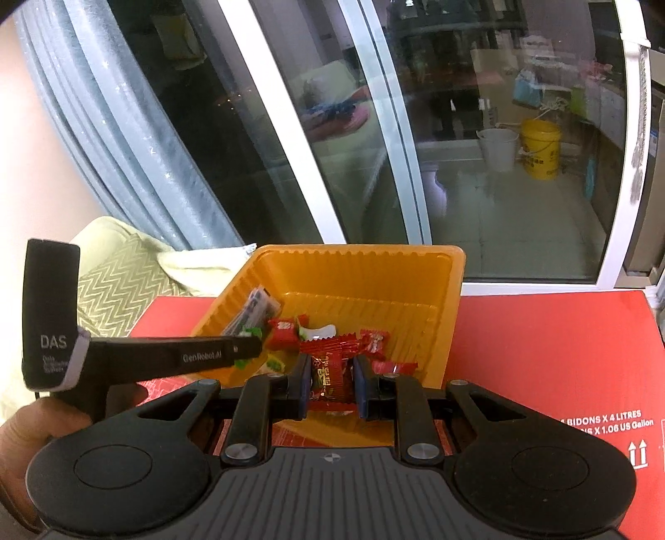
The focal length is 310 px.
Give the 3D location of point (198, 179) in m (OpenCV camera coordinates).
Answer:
(-0.479, -0.389, 0.999)

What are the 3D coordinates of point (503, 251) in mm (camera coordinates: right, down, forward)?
(663, -141, 1061)

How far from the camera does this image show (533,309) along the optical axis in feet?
0.921

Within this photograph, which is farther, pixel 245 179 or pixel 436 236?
pixel 245 179

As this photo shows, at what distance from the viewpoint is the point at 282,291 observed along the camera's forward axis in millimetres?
428

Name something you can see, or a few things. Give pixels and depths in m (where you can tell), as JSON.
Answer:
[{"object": "zigzag-patterned cushion", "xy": [112, 287], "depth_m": 0.880}, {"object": "red candy wrapper", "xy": [328, 372]}]

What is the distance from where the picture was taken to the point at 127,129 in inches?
30.28

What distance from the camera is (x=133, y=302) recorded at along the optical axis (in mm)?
932

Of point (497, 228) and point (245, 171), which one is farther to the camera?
point (245, 171)

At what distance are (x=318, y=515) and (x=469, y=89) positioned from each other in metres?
0.962

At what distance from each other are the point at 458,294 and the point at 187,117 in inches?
49.94

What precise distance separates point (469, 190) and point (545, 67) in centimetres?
50.4

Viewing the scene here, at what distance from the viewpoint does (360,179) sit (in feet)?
3.298

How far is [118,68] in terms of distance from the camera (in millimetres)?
616

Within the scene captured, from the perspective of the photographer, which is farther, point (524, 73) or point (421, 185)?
point (421, 185)

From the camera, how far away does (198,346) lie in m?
0.164

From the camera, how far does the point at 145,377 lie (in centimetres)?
13.6

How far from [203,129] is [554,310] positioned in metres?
1.336
